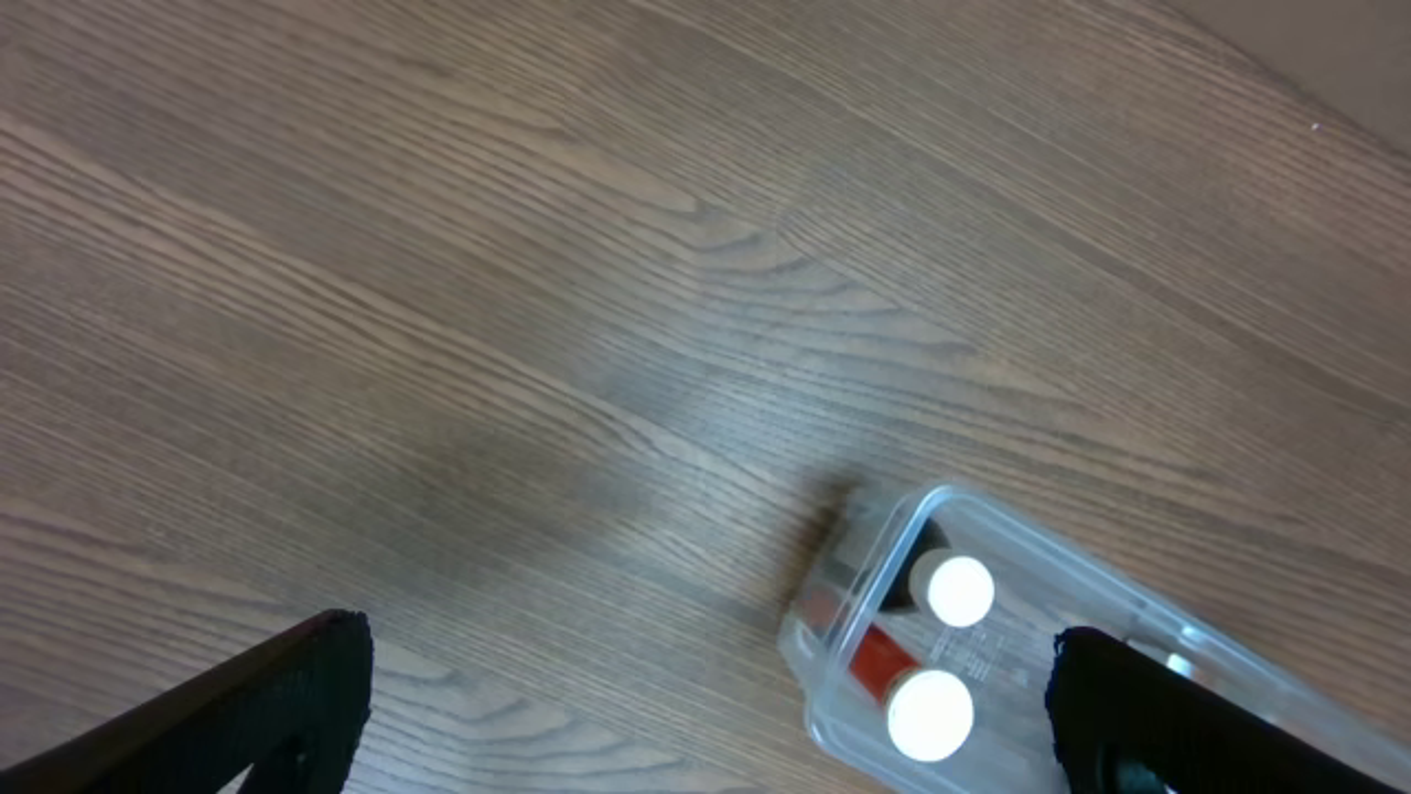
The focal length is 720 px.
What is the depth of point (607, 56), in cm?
38.8
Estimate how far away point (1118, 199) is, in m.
0.44
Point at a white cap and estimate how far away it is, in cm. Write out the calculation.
Position in the image: (929, 704)
Opposite edges: (887, 716), (973, 716)
Size in pixels = 973 − 887 = 86 px
True size ≈ 3.3 cm
Depth = focal length × true size ÷ size in pixels = 720 × 3.3 ÷ 86 = 27.6 cm
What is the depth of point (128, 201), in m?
0.35
